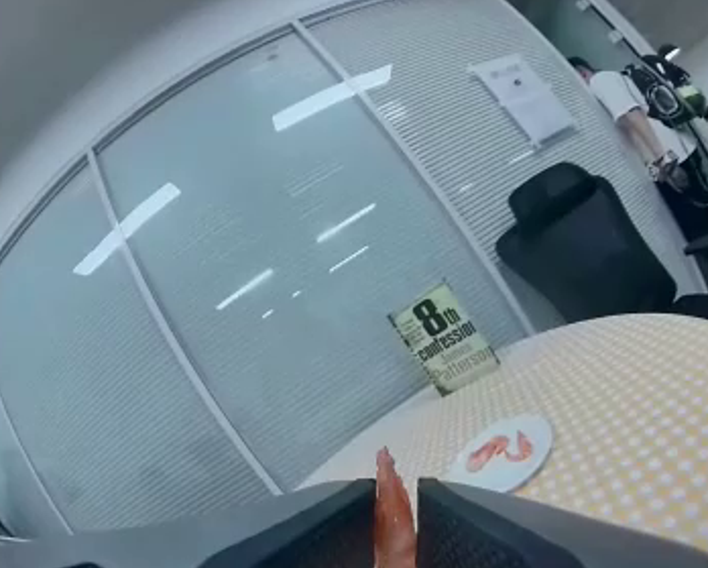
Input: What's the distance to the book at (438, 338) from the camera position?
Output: about 28 inches
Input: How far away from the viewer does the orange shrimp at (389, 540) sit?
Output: about 3 inches
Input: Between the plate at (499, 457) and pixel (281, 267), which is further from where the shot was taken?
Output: pixel (281, 267)
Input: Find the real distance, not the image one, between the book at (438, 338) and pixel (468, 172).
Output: about 30 inches
